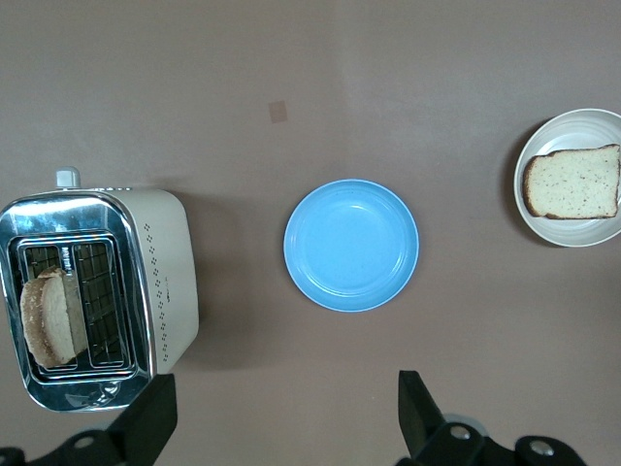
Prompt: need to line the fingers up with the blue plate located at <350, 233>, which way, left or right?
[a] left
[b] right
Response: b

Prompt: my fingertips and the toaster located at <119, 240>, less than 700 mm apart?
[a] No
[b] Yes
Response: b

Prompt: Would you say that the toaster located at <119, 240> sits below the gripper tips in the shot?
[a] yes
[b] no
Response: b

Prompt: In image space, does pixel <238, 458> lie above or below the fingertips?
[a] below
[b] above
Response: a

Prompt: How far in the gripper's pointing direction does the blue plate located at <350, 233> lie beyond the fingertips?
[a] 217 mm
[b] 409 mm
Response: b

